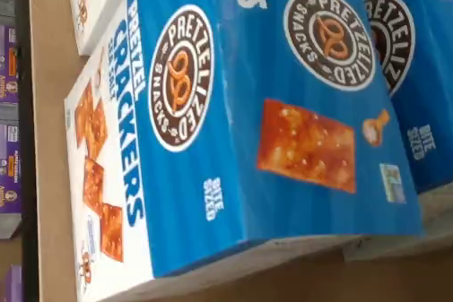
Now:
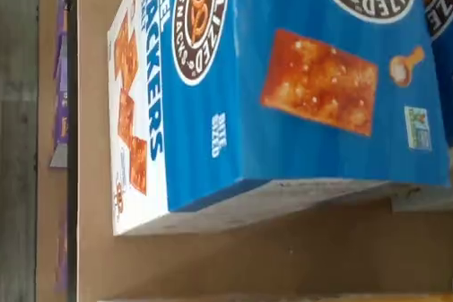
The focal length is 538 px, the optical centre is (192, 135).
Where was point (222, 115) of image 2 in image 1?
[217, 179]
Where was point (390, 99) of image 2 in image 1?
[367, 158]
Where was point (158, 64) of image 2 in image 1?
[133, 131]
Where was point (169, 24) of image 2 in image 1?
[145, 94]
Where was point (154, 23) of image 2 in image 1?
[127, 92]
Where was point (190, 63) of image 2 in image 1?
[172, 130]
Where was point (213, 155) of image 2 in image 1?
[209, 218]
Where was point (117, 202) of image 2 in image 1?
[84, 272]
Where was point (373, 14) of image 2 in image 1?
[344, 83]
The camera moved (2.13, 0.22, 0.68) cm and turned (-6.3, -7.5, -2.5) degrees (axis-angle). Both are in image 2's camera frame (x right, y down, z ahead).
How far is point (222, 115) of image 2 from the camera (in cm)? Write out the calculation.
Match in image 1: (217, 179)
Lens distortion: small
With the camera's turn undone = (217, 179) rotated by (6.3, 7.5, 2.5) degrees = (288, 122)
Disparity in x = 288 - 222 = 66 px
Pixels from centre = 288 - 192 = 96 px
Depth = (focal length * move right - pixels from centre * move ahead) / disparity = (538 * 2.13 - 96 * 0.68) / 66 = (1145.94 - 65.28) / 66 = 1080.66 / 66 = 16.4 cm
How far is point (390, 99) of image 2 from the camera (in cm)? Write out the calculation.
Match in image 1: (367, 158)
Lens distortion: small
With the camera's turn undone = (367, 158) rotated by (6.3, 7.5, 2.5) degrees = (449, 108)
Disparity in x = 449 - 390 = 59 px
Pixels from centre = 449 - 192 = 257 px
Depth = (focal length * move right - pixels from centre * move ahead) / disparity = (538 * 2.13 - 257 * 0.68) / 59 = (1145.94 - 174.76) / 59 = 971.18 / 59 = 16.5 cm
